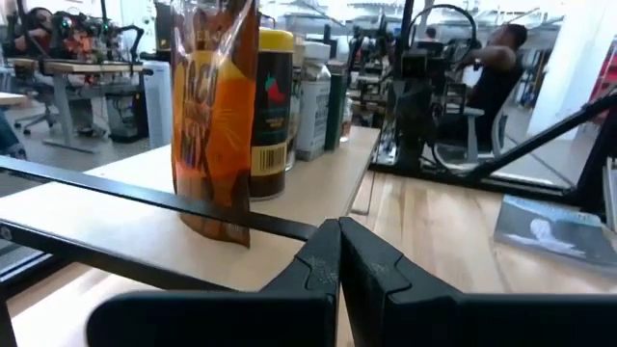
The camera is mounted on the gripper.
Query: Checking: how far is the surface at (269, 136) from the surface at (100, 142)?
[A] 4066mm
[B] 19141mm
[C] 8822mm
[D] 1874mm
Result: [A] 4066mm
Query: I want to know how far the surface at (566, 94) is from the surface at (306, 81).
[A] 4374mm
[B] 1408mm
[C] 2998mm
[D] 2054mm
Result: [A] 4374mm
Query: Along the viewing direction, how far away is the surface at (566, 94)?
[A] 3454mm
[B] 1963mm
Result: [A] 3454mm
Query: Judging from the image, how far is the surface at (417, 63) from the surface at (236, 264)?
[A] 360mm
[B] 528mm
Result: [B] 528mm
